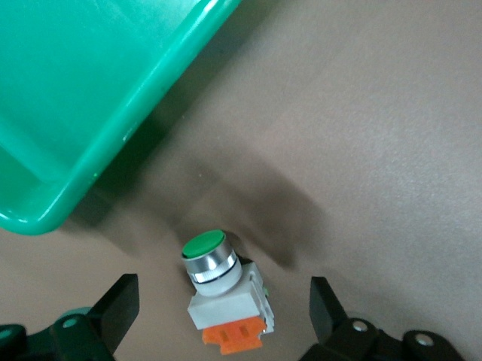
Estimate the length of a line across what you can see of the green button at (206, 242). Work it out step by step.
Real span ≈ 2.4 cm
Endpoints: (183, 254), (224, 233)
Apparent span = sqrt((224 - 183)^2 + (254 - 233)^2) = 46 px
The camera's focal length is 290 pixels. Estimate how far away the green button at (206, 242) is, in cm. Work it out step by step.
Depth = focal length * real span / apparent span = 290 * 2.4 / 46 = 15.1 cm
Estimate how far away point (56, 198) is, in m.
0.145
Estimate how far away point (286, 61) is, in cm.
13.8
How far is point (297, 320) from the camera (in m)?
0.181
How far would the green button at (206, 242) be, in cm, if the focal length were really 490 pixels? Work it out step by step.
Depth = focal length * real span / apparent span = 490 * 2.4 / 46 = 25.6 cm
